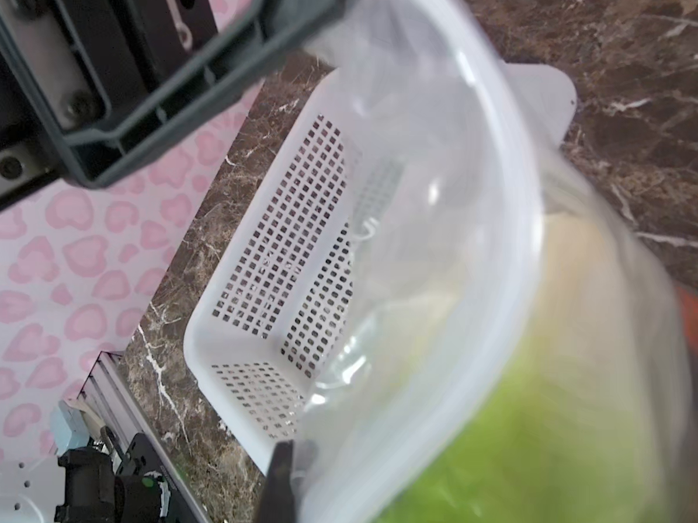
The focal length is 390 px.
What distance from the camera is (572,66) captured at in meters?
0.411

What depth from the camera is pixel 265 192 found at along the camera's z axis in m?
0.415

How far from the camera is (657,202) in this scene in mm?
339

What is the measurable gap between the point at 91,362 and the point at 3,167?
2.406 feet

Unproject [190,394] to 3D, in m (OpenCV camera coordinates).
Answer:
(-0.223, 0.174, 0.531)

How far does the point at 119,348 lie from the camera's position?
711 mm

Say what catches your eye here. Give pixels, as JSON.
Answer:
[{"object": "green cabbage", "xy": [494, 464]}]

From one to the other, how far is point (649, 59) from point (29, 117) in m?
0.467

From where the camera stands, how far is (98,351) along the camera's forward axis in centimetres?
68.2

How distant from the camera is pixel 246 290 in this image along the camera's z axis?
1.390 ft

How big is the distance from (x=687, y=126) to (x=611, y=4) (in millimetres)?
151

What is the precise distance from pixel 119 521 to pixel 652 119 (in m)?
0.635

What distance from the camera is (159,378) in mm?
577

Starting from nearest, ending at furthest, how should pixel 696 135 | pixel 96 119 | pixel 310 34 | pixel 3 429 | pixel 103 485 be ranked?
1. pixel 310 34
2. pixel 96 119
3. pixel 696 135
4. pixel 103 485
5. pixel 3 429

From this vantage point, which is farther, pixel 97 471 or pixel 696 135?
pixel 97 471

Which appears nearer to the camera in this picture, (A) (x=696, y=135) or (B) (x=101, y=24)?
(B) (x=101, y=24)

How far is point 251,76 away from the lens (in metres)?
0.073

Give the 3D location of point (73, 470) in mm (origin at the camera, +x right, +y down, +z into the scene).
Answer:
(-294, 208, 389)
